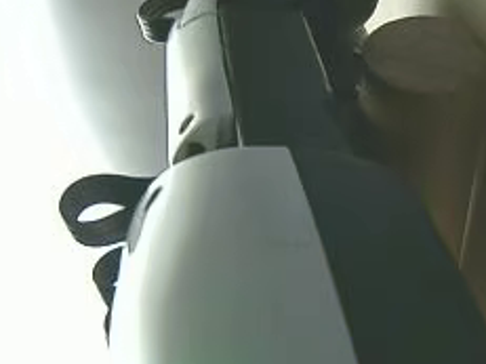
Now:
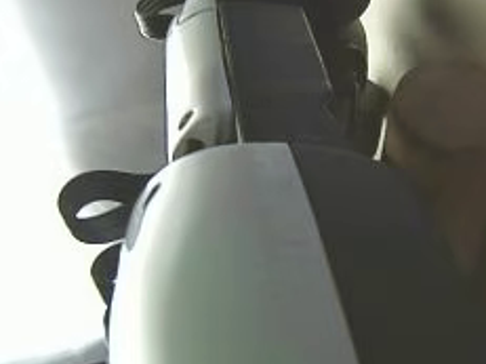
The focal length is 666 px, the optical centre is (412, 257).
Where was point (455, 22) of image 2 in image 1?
out of view
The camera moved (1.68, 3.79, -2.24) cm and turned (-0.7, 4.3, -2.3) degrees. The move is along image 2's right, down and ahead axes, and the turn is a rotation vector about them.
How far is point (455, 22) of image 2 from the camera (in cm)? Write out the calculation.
Same point in image 1: out of view, so can't triangulate
Depth ≈ 14.8 cm
